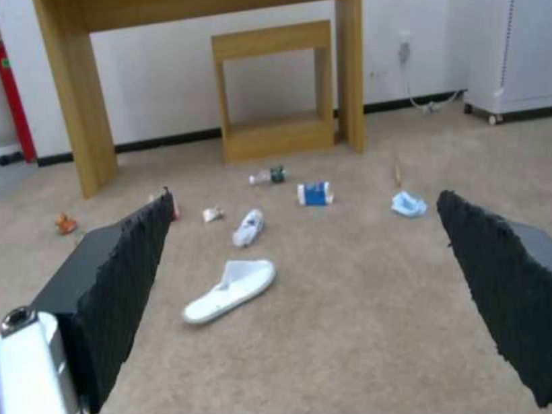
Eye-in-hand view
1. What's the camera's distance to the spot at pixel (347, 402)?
581 mm.
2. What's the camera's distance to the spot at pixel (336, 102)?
2046 mm.
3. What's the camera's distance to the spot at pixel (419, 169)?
1352 mm.
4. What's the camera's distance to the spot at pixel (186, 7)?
1645 mm.
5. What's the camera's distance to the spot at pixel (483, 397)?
555 mm.
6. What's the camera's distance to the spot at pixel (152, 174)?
1692 mm.
